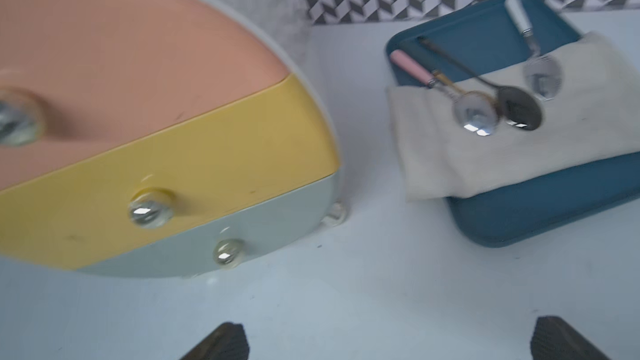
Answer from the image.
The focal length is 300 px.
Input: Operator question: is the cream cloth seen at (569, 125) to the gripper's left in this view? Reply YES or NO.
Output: NO
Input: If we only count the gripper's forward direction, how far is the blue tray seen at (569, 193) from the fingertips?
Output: roughly 16.4 centimetres
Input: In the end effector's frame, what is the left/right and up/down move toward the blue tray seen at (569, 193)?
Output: right 17.4 centimetres; down 5.8 centimetres
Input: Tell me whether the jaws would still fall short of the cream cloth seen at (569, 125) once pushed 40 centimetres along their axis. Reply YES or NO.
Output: NO
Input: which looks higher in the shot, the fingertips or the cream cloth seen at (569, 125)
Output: the cream cloth seen at (569, 125)
